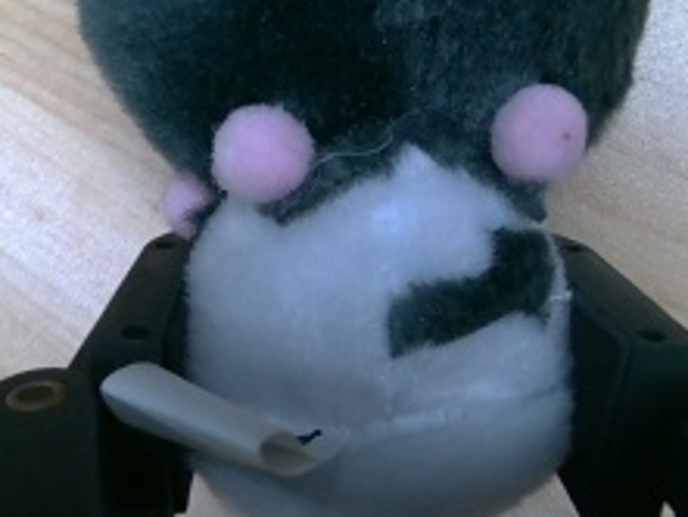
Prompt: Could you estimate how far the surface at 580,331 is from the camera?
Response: 8 cm.

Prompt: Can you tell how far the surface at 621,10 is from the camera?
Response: 7 cm.

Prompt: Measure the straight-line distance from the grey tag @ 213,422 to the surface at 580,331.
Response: 4 cm.

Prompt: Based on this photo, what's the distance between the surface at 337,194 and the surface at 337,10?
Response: 2 cm.

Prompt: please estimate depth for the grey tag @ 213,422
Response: 7 cm.

